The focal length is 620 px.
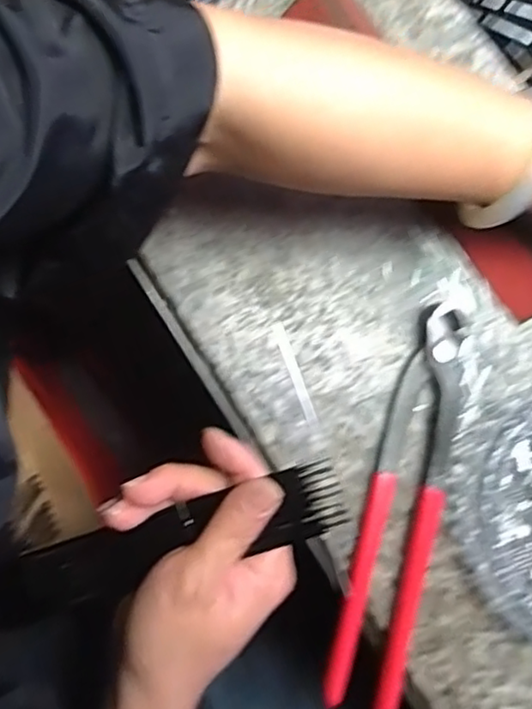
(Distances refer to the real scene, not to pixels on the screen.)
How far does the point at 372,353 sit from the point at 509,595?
0.14 metres

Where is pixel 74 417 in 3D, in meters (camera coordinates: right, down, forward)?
(-0.196, 0.055, 0.657)

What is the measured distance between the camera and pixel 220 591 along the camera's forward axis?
0.30m

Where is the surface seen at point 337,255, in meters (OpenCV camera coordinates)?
(0.041, -0.059, 0.349)

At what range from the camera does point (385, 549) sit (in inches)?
13.80

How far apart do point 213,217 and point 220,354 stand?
0.08 m

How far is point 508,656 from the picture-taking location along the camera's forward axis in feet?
1.17

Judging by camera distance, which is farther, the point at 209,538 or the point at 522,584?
the point at 522,584

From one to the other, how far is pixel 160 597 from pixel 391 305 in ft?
0.60

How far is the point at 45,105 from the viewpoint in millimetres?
172

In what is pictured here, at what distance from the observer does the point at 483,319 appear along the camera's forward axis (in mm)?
358

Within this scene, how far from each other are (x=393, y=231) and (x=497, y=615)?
204mm

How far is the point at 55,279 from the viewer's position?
26.8 cm

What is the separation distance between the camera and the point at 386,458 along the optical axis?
0.34m

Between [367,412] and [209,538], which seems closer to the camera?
[209,538]

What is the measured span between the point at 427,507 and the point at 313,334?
10.5 centimetres

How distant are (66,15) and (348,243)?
21.0 cm

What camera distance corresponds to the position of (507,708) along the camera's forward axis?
355mm

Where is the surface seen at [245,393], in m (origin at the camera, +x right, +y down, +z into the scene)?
(-0.011, 0.016, 0.343)

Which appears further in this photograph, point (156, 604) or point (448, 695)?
point (448, 695)

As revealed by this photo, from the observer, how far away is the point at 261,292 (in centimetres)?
34.6
